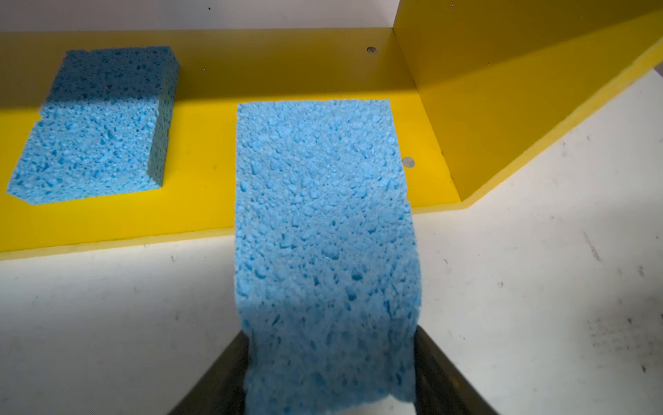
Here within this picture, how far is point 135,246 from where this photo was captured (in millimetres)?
152

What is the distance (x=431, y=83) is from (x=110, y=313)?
266mm

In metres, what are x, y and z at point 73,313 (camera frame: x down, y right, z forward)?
(0.060, -0.148, 0.134)

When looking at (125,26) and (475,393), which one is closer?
(475,393)

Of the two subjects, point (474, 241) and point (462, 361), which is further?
point (474, 241)

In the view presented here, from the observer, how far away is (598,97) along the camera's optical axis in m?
0.09

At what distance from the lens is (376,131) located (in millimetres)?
109

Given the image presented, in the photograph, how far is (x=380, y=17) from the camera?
280 mm

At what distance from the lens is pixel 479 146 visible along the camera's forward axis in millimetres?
149

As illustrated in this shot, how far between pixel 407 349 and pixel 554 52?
13.2 cm

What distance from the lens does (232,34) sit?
0.23m

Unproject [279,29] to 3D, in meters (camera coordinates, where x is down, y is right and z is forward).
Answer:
(-0.163, -0.051, 0.236)

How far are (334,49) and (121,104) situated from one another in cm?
18.1

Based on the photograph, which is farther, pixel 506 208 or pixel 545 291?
pixel 506 208

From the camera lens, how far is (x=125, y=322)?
0.13m

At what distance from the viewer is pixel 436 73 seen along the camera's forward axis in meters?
0.18

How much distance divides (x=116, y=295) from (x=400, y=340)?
0.535ft

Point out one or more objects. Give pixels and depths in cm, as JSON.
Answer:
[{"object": "held light blue sponge", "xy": [323, 215], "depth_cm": 9.6}]
